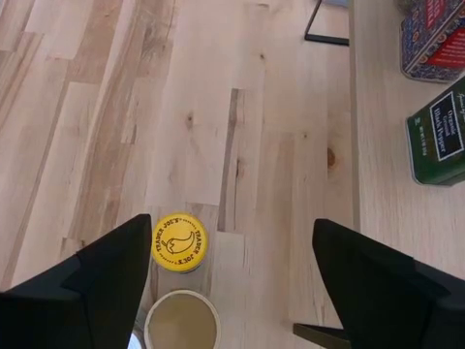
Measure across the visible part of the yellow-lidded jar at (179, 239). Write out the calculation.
True span ~ 4.8 cm
Edge pixels: (179, 212), (179, 271)
Span in the image = 271 - 212 = 59 px
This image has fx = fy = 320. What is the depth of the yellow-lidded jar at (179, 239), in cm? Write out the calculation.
Distance from the camera = focal length * true span / span in the image = 320 * 4.8 / 59 = 26.0 cm
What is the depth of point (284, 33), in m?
0.46
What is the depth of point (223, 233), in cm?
37.1
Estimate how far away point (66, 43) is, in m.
0.45
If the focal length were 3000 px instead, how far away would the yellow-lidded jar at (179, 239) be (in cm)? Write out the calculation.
Distance from the camera = focal length * true span / span in the image = 3000 * 4.8 / 59 = 244.1 cm
